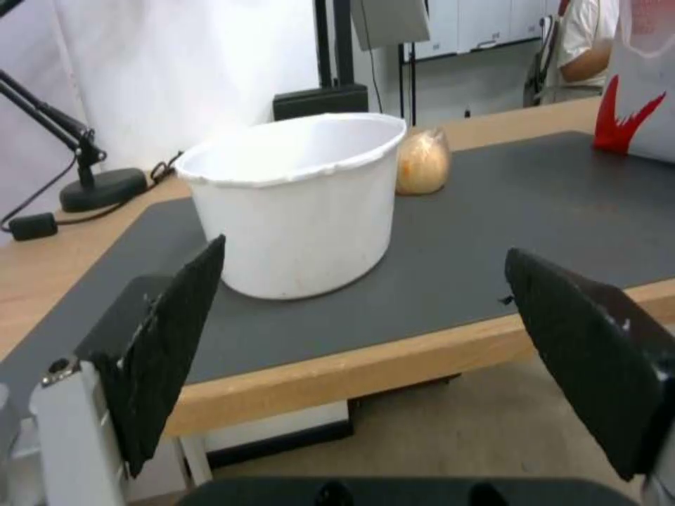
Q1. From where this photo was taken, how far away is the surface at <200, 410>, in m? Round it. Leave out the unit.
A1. 0.24

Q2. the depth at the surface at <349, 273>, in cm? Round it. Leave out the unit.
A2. 31

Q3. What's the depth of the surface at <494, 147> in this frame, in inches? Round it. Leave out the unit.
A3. 24

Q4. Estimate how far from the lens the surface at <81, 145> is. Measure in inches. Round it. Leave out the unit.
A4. 24

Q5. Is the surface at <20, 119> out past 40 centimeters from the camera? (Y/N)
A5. Y

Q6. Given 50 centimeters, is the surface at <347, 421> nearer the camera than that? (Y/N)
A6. N

